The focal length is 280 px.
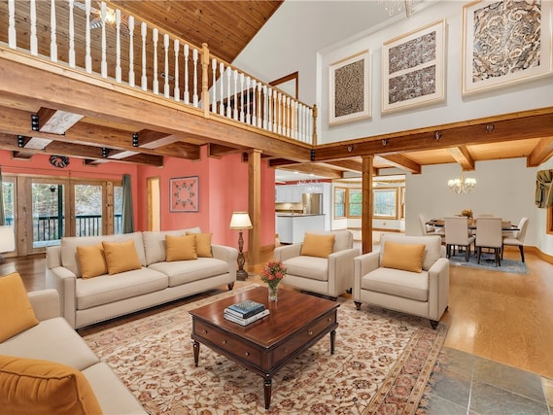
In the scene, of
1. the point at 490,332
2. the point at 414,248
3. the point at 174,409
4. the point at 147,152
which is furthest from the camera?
the point at 147,152

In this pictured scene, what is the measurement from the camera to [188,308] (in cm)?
331

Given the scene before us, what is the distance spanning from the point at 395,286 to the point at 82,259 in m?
3.39

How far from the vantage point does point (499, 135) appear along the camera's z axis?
3907 mm

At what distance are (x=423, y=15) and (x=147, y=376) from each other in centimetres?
603

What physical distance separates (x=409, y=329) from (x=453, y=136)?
3.10 meters

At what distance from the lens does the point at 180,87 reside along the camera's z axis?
269 inches

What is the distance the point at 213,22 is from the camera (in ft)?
18.4

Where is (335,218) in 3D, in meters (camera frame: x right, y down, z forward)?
(2.60, 0.47, 12.15)

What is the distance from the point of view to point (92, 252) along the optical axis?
3062mm

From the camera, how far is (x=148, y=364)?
2.21m

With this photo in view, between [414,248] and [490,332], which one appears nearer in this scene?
[490,332]

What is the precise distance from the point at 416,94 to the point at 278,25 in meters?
3.53

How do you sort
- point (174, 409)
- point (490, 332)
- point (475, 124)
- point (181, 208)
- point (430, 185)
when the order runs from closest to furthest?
1. point (174, 409)
2. point (490, 332)
3. point (475, 124)
4. point (181, 208)
5. point (430, 185)

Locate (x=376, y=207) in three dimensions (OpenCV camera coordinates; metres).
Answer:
(4.50, 0.00, 12.47)

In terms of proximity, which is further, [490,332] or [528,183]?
[528,183]

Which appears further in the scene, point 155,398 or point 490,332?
point 490,332

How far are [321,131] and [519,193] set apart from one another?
18.8 feet

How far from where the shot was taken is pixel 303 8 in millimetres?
5774

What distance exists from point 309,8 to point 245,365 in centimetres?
650

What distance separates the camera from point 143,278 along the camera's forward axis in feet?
10.1

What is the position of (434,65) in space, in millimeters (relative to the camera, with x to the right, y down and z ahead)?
(2519, -2258, 4411)

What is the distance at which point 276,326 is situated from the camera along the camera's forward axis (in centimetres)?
201
